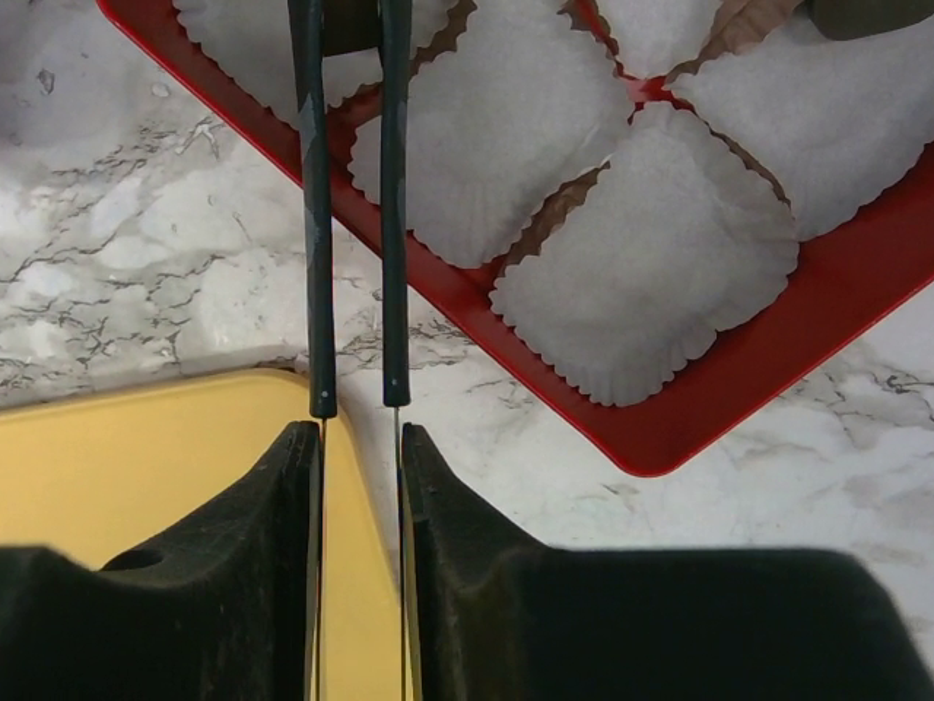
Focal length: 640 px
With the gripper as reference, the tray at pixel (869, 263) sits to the right.
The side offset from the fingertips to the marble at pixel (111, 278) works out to 10.0 centimetres to the left.
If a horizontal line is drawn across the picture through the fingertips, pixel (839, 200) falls above it.
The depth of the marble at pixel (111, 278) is 24.3 centimetres.
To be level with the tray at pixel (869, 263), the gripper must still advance 4.6 centimetres.
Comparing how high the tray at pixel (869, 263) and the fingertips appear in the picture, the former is higher.
